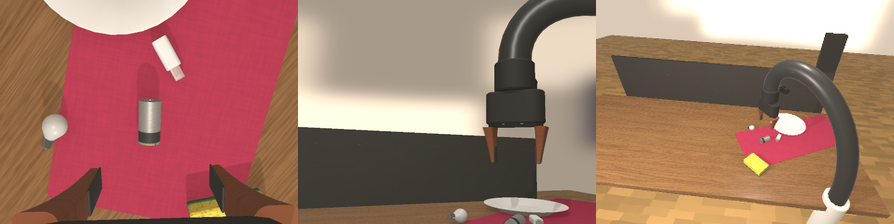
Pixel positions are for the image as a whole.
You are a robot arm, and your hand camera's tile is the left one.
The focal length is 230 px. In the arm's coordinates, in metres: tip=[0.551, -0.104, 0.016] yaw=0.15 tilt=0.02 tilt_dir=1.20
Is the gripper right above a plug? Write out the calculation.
Plug: at (168, 57)
Going straight down, the gripper lands at: (153, 134)
Offset right in the picture: about 0.019 m
Offset up in the picture: about 0.085 m
Picture right, in the arm's axes = (cos(yaw), sin(yaw)) = (cos(0.15), sin(0.15)) = (0.989, 0.149)
Picture up, in the arm's axes = (-sin(yaw), cos(yaw)) = (-0.149, 0.989)
Move = offset right * picture right + offset up * picture up = 0.019 * (0.989, 0.149) + 0.085 * (-0.149, 0.989) = (0.006, 0.087) m
New position = tip + move = (0.551, -0.104) + (0.006, 0.087) = (0.557, -0.017) m
Length of the move = sqrt(0.006^2 + 0.087^2) = 0.087 m
Lined up (within 0.02 m)? 0.087 >= 0.02, so no
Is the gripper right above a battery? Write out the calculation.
Battery: at (149, 122)
Going straight down, the gripper lands at: (153, 134)
Offset right in the picture: about -0.004 m
Offset up in the picture: about 0.015 m
Picture right, in the arm's axes = (cos(yaw), sin(yaw)) = (cos(0.15), sin(0.15)) = (0.989, 0.149)
Picture up, in the arm's axes = (-sin(yaw), cos(yaw)) = (-0.149, 0.989)
Move = offset right * picture right + offset up * picture up = -0.004 * (0.989, 0.149) + 0.015 * (-0.149, 0.989) = (-0.006, 0.014) m
New position = tip + move = (0.551, -0.104) + (-0.006, 0.014) = (0.545, -0.090) m
Length of the move = sqrt((-0.006)^2 + 0.014^2) = 0.015 m
Lined up (within 0.02 m)? 0.015 < 0.02, so yes
